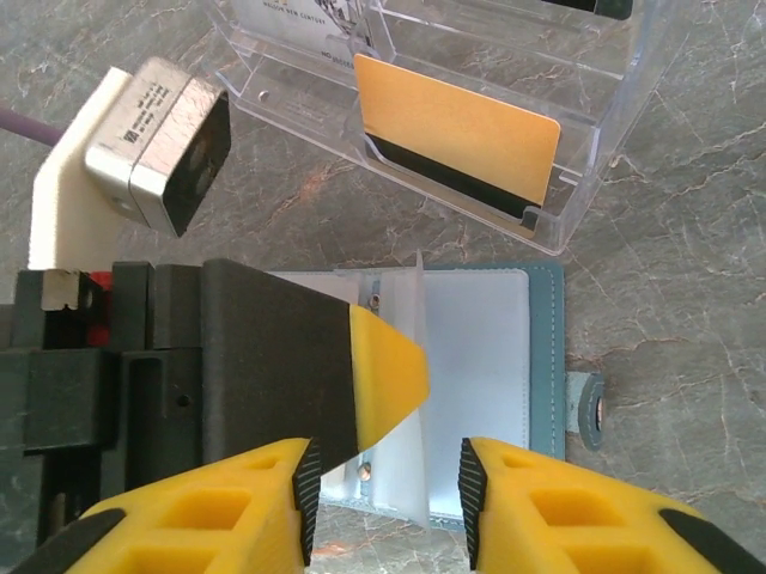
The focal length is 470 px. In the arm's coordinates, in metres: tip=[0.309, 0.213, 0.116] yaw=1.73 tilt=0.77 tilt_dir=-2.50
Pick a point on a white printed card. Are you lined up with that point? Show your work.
White printed card: pixel (299, 30)
Spot straight below the gripper: (492, 422)
Gap right in the picture ≈ -0.076 m
Gap up in the picture ≈ 0.178 m
Picture right, in the arm's axes = (cos(yaw), sin(yaw)) = (cos(1.73), sin(1.73)) = (-0.159, 0.987)
Picture up, in the arm's axes = (-sin(yaw), cos(yaw)) = (-0.987, -0.159)
Move = gap right × picture right + gap up × picture up = -0.076 × (-0.159, 0.987) + 0.178 × (-0.987, -0.159) = (-0.164, -0.103) m
Goal = tip + move = (0.309, 0.213) + (-0.164, -0.103) = (0.145, 0.110) m
Length of the move = √((-0.164)² + (-0.103)²) = 0.194 m
Lined up (within 0.02 m)? 0.194 ≥ 0.02, so no
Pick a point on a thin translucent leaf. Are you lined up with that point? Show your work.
Thin translucent leaf: pixel (413, 460)
Spot straight below the gripper: (492, 422)
Gap right in the picture ≈ -0.023 m
Gap up in the picture ≈ -0.012 m
Picture right, in the arm's axes = (cos(yaw), sin(yaw)) = (cos(1.73), sin(1.73)) = (-0.159, 0.987)
Picture up, in the arm's axes = (-sin(yaw), cos(yaw)) = (-0.987, -0.159)
Move = gap right × picture right + gap up × picture up = -0.023 × (-0.159, 0.987) + (-0.012) × (-0.987, -0.159) = (0.016, -0.021) m
Goal = tip + move = (0.309, 0.213) + (0.016, -0.021) = (0.325, 0.192) m
Length of the move = √(0.016² + (-0.021)²) = 0.026 m
Lined up (within 0.02 m)? 0.026 ≥ 0.02, so no
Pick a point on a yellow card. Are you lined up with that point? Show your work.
Yellow card: pixel (461, 132)
Spot straight below the gripper: (492, 422)
Gap right in the picture ≈ 0.000 m
Gap up in the picture ≈ 0.106 m
Picture right, in the arm's axes = (cos(yaw), sin(yaw)) = (cos(1.73), sin(1.73)) = (-0.159, 0.987)
Picture up, in the arm's axes = (-sin(yaw), cos(yaw)) = (-0.987, -0.159)
Move = gap right × picture right + gap up × picture up = 0.000 × (-0.159, 0.987) + 0.106 × (-0.987, -0.159) = (-0.105, -0.017) m
Goal = tip + move = (0.309, 0.213) + (-0.105, -0.017) = (0.204, 0.196) m
Length of the move = √((-0.105)² + (-0.017)²) = 0.106 m
Lined up (within 0.02 m)? 0.106 ≥ 0.02, so no
